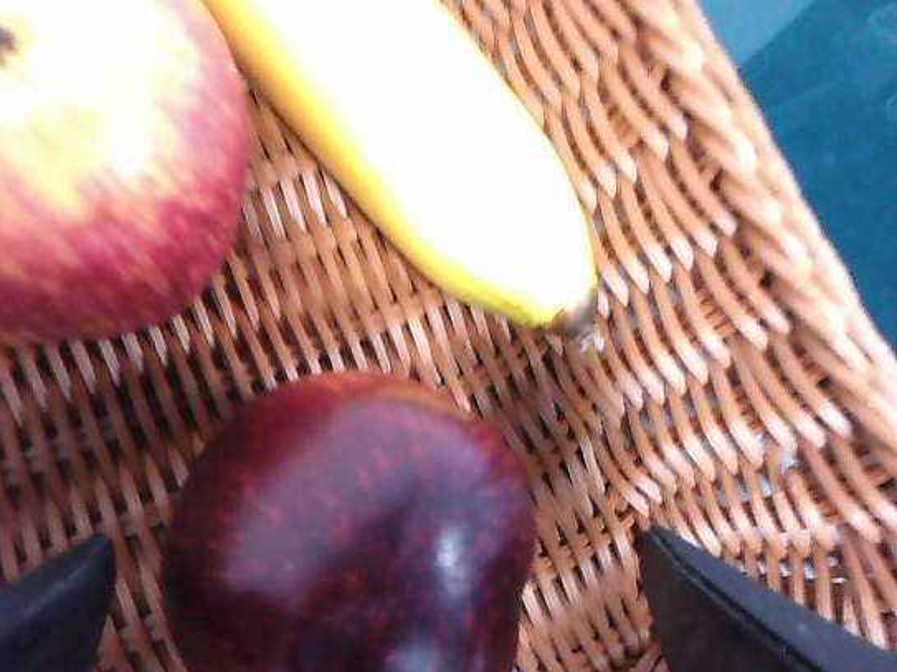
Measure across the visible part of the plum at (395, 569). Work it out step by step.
Physical size: about 5.7 cm
Opposite edges: (169, 524), (521, 594)
Size in pixels = sqrt((521 - 169)^2 + (594 - 524)^2) = 359 px
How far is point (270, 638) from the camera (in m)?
0.104
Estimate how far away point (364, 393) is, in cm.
12.3
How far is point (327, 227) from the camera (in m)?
0.173
